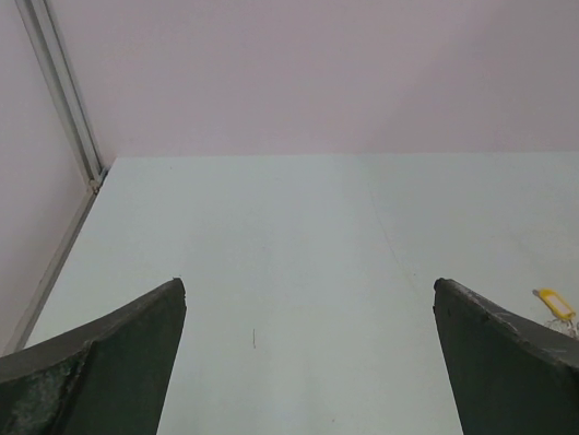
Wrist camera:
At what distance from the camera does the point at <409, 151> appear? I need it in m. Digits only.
0.782
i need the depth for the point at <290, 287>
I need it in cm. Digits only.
53.1
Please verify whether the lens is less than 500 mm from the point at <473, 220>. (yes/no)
no
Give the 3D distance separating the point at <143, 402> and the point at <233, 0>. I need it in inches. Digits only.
24.4
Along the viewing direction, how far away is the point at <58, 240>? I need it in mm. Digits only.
652
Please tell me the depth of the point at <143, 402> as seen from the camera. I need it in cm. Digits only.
11.2
